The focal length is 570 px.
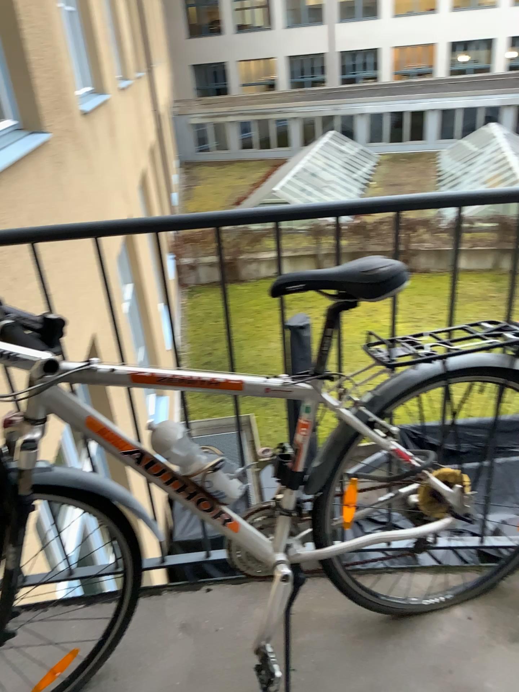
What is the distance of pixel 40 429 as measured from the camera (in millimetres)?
1046

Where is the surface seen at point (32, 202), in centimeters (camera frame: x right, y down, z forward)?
(-108, -65, 275)

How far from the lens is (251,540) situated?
49.8 inches

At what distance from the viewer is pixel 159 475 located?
117 centimetres

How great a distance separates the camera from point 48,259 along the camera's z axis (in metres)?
2.77

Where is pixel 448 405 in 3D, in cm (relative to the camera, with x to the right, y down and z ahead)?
(44, 15, 133)

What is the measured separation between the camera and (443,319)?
1.37 meters

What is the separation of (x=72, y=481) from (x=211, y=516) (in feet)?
0.98

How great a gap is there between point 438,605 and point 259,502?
1.94 ft

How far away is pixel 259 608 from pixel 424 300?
2.95 feet

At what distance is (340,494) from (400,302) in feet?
1.57

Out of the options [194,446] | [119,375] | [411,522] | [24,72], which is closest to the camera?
[119,375]

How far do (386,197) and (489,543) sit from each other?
0.88m

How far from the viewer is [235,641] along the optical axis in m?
1.43

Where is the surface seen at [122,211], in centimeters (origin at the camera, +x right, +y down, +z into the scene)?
(-114, -106, 477)

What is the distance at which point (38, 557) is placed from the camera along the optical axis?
3.88ft

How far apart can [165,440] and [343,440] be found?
38cm

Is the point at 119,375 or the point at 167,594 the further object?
the point at 167,594

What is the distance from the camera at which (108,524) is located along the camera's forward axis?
127 centimetres

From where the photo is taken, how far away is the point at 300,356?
124 cm

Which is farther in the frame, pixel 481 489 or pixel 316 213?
pixel 481 489

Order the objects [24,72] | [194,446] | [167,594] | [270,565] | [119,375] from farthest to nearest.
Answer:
1. [24,72]
2. [167,594]
3. [270,565]
4. [194,446]
5. [119,375]
